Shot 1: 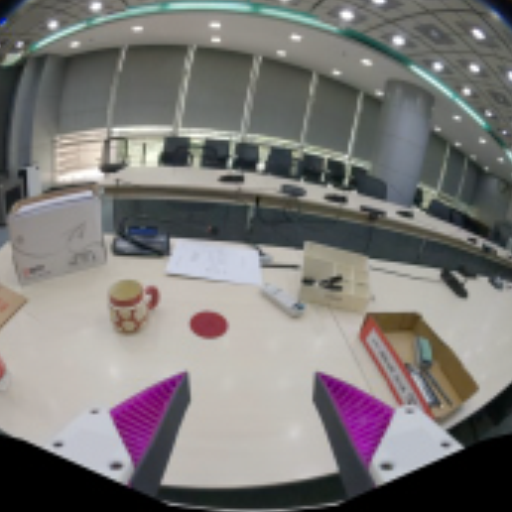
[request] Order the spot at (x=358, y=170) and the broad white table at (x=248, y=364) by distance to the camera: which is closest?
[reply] the broad white table at (x=248, y=364)
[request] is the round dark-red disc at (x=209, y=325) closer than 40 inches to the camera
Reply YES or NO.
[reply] YES
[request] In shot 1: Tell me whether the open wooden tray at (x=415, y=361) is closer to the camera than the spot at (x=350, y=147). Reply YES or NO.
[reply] YES
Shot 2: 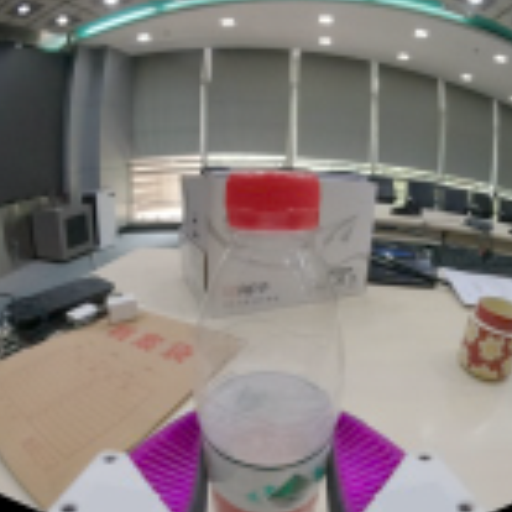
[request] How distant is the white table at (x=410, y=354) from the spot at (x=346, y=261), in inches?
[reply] 8.6 inches
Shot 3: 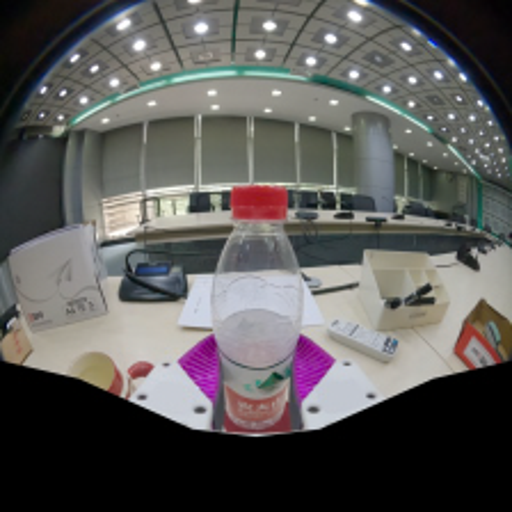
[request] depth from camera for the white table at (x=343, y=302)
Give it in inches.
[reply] 17.3 inches
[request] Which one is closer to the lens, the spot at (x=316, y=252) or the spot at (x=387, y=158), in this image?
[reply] the spot at (x=316, y=252)
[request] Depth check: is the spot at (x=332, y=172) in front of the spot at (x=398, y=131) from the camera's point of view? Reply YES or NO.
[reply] NO
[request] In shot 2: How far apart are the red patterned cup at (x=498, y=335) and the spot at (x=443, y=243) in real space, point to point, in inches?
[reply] 64.7 inches
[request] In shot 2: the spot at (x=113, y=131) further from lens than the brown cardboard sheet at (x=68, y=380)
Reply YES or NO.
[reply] YES
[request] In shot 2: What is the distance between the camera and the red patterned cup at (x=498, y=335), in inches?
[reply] 11.8 inches
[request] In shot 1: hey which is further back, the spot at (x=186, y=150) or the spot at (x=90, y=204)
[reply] the spot at (x=186, y=150)
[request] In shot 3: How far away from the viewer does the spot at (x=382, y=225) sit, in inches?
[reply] 66.7 inches
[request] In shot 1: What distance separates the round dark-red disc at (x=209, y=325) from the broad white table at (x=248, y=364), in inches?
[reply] 5.5 inches
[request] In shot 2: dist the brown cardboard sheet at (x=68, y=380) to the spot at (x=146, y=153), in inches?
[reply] 203.0 inches
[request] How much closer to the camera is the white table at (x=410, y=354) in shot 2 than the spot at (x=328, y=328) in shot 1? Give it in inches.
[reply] 9.7 inches
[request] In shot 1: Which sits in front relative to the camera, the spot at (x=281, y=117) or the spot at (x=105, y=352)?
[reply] the spot at (x=105, y=352)
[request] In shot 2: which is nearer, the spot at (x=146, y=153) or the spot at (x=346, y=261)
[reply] the spot at (x=346, y=261)
